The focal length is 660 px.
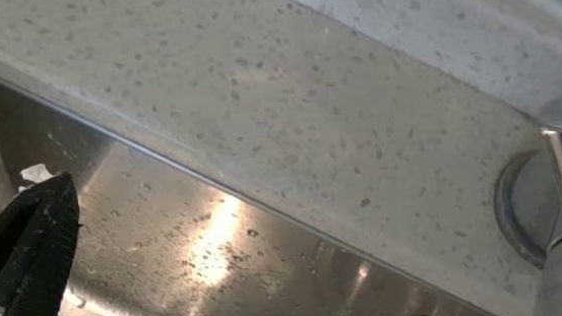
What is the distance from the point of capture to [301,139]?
25.7 centimetres

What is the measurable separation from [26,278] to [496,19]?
21.5 centimetres

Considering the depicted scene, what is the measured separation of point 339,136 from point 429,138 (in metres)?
0.038

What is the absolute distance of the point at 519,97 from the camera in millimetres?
282

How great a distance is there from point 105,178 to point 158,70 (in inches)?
2.18

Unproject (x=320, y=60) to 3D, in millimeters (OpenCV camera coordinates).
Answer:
(16, -39, 273)

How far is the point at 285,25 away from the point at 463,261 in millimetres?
118

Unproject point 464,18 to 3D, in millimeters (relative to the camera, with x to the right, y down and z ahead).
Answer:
(71, -53, 261)

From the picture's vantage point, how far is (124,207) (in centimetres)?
29.5

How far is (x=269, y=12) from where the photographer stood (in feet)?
0.906

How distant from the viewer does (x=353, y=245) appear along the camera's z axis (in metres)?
0.247

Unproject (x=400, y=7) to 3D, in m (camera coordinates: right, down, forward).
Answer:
(0.047, -0.058, 0.266)

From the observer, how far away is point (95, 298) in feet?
1.403

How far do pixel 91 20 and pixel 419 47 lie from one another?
13.0 cm

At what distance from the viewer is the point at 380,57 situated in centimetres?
28.1

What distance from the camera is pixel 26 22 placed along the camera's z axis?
24.6 centimetres

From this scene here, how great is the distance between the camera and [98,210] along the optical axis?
30.8 cm

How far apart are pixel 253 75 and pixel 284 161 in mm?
37
